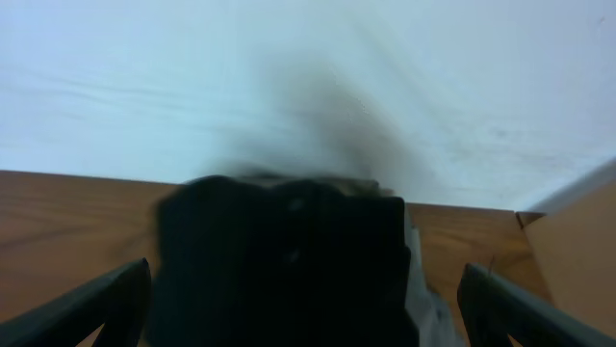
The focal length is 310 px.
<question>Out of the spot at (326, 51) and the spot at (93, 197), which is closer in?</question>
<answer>The spot at (326, 51) is the nearer one.</answer>
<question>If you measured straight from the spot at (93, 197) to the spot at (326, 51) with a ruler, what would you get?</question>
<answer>About 12.7 inches apart.</answer>
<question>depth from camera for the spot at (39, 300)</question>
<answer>Depth: 12.0 inches.</answer>
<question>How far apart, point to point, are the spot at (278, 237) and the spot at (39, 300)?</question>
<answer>About 10.2 inches apart.</answer>
